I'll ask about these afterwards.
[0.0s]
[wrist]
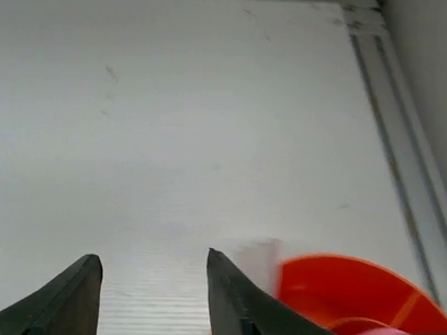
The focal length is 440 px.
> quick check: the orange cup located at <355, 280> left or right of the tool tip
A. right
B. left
A
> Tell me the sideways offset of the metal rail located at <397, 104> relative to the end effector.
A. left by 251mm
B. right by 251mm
B
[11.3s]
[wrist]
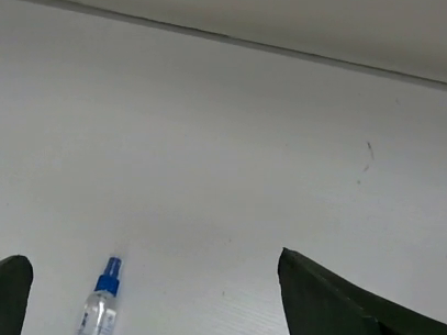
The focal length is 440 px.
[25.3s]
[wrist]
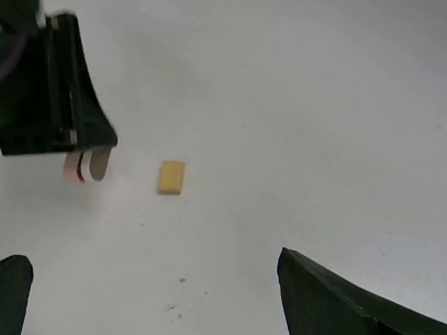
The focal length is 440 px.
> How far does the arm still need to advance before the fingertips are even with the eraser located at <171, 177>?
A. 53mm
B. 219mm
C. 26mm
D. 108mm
B
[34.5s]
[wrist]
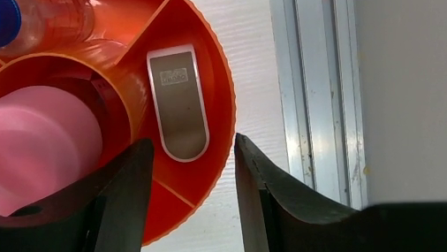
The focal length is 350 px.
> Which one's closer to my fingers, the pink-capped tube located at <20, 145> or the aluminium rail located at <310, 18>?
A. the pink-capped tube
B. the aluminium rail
A
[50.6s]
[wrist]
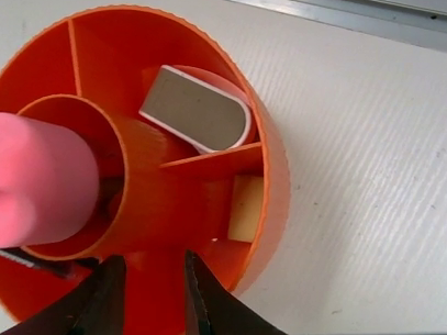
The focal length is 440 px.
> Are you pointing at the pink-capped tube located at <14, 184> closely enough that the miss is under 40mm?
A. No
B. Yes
A
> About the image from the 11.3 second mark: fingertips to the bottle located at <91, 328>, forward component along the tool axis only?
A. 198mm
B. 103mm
B
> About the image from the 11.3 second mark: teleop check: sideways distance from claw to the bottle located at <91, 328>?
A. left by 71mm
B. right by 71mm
A
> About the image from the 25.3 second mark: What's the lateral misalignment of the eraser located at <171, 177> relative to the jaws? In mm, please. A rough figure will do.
Right by 8mm
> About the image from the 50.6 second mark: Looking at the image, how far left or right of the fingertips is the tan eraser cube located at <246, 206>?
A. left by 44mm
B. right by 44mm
B
